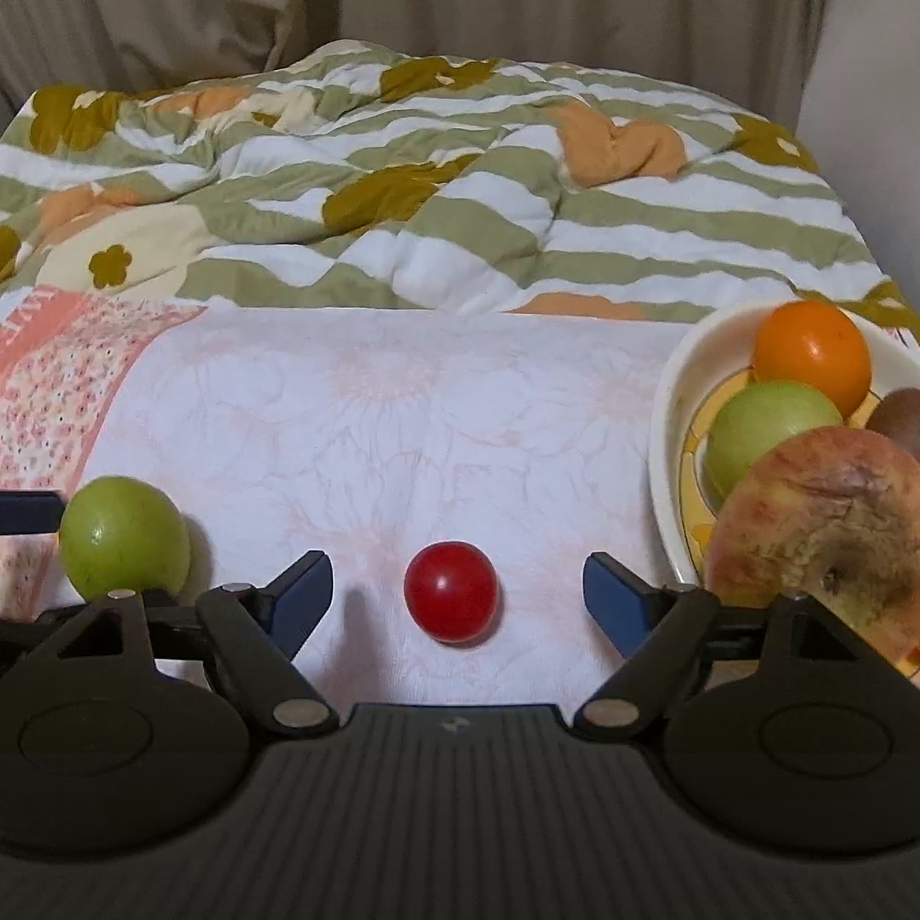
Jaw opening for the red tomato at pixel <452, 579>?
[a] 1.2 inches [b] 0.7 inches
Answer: a
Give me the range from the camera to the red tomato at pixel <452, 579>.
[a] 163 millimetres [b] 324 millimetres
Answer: a
